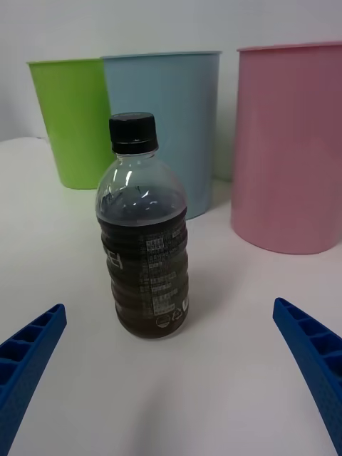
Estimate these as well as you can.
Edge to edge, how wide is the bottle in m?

0.062

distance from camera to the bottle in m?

0.191

